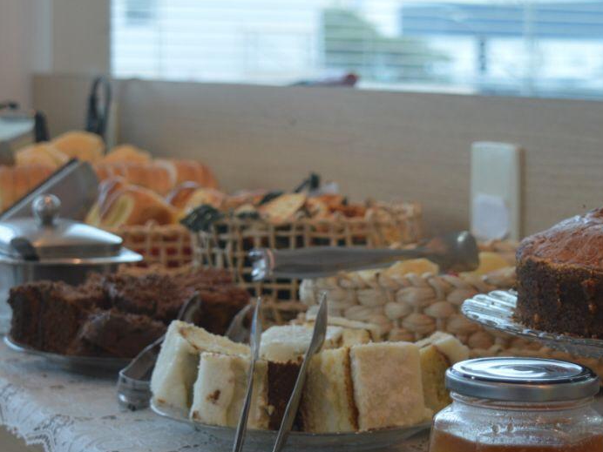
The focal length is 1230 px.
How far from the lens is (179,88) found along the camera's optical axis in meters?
2.22

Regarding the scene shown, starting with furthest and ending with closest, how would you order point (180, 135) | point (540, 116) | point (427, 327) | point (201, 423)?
point (180, 135)
point (540, 116)
point (427, 327)
point (201, 423)

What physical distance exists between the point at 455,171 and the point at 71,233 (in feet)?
1.66

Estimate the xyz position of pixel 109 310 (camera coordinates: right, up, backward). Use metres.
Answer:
(-0.17, -0.07, -1.07)

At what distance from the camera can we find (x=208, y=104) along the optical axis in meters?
2.11

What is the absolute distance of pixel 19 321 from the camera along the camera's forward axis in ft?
3.61

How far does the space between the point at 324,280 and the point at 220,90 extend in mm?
1064

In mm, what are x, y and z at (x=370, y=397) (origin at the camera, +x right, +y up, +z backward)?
(46, -114, -814)

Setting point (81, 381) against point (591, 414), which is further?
point (81, 381)

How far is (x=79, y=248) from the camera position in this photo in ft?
3.97

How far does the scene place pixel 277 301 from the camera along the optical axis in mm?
1225

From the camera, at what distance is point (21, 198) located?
4.95 ft

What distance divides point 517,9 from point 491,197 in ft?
11.2

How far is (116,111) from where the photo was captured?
94.6 inches

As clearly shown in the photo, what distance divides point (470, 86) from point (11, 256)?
12.4 feet

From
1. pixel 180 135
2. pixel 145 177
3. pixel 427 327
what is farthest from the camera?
pixel 180 135

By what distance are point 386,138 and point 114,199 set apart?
37 cm

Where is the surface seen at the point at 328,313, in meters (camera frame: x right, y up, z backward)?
(0.02, -0.07, -1.05)

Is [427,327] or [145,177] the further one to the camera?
[145,177]

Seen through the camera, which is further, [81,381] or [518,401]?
[81,381]

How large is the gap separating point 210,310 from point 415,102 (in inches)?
23.7

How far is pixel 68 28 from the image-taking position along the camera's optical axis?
270 centimetres

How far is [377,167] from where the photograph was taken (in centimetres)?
165
